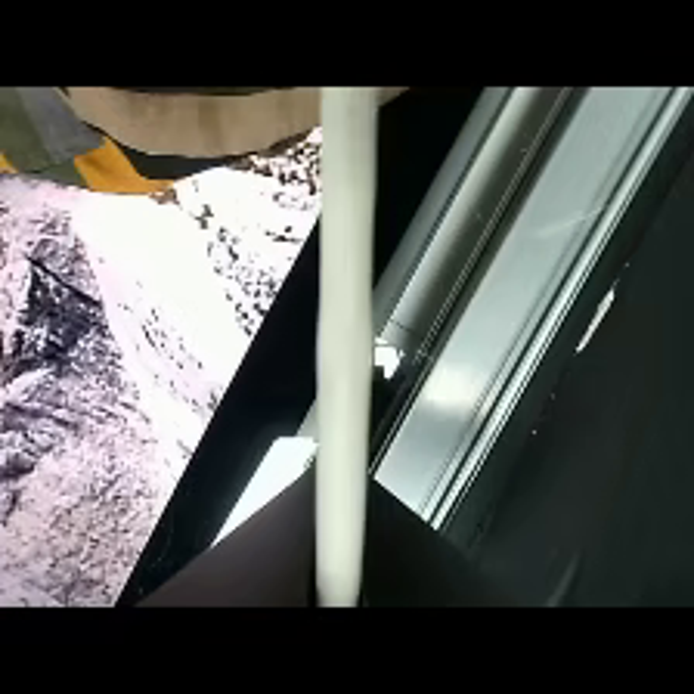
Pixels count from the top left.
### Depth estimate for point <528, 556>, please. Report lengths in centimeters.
29.9 centimeters or so.

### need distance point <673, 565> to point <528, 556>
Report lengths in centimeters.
Looks like 6.0 centimeters.

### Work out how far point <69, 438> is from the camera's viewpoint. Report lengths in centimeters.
The depth is 28.1 centimeters.

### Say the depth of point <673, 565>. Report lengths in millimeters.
That's 302 millimeters.

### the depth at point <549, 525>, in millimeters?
Its depth is about 299 millimeters.

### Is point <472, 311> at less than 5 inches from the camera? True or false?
False

